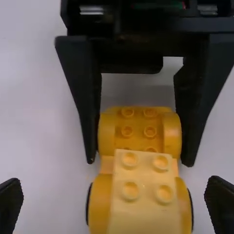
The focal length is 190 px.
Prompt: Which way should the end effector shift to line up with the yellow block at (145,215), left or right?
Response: right

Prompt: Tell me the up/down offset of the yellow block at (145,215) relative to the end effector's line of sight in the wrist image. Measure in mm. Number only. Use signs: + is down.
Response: +10

